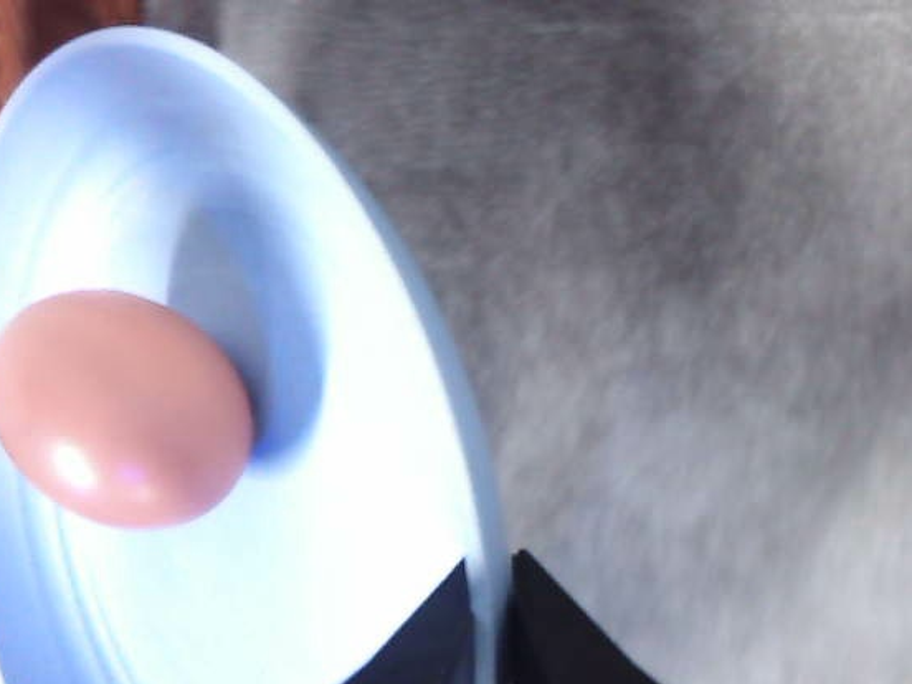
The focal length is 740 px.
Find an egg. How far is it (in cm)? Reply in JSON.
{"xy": [119, 408], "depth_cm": 14.6}
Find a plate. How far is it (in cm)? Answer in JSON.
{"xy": [144, 169], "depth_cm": 16.6}
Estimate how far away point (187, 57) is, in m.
0.130
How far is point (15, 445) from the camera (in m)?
0.149
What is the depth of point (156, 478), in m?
0.149
